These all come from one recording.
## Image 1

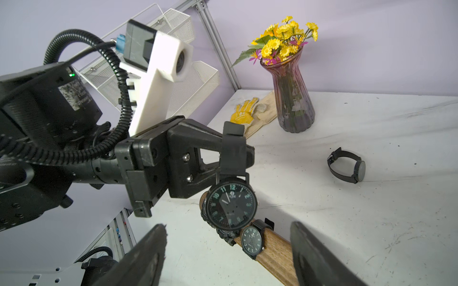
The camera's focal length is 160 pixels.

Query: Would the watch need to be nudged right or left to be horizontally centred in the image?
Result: Left
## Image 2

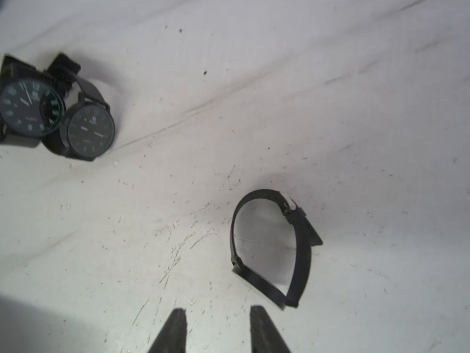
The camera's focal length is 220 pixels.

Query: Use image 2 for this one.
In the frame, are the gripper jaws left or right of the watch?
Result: Right
